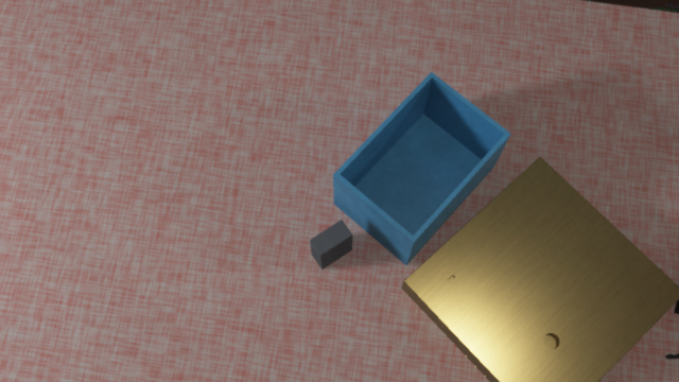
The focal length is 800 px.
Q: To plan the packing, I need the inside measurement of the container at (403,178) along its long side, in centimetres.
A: 15.0 centimetres
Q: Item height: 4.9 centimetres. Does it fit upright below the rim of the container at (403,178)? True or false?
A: True
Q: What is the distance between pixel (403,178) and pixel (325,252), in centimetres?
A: 14.9 centimetres
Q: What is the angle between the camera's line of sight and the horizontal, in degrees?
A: 71 deg
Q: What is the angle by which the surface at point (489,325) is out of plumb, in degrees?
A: 90 deg
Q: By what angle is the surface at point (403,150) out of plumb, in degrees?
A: 90 deg
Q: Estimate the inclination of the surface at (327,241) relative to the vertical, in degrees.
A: 90 deg
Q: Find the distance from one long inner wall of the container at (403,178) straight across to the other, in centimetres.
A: 10.0 centimetres
